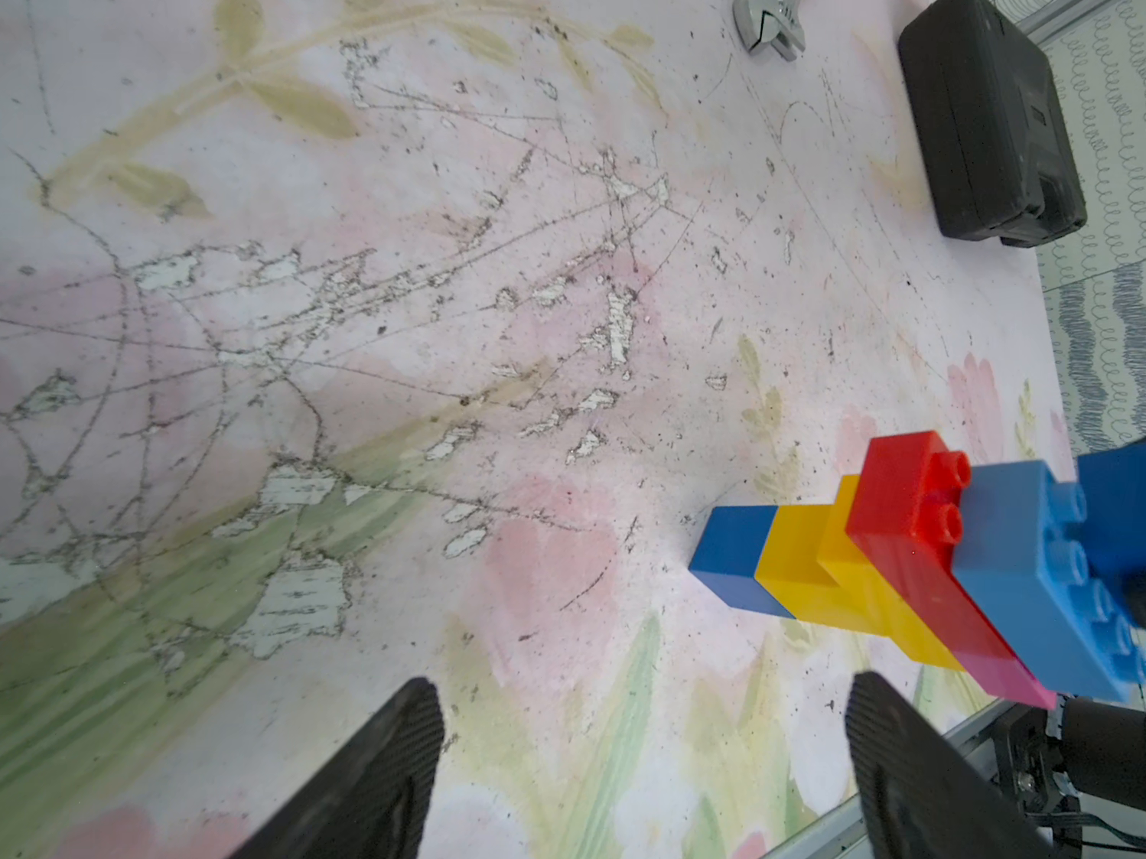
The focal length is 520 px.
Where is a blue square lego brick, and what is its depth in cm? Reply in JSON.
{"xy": [1019, 565], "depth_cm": 12.2}
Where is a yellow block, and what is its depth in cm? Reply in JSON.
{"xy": [800, 584], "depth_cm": 18.5}
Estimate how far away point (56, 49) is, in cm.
13.1
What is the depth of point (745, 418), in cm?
26.8
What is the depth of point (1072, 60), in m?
0.693
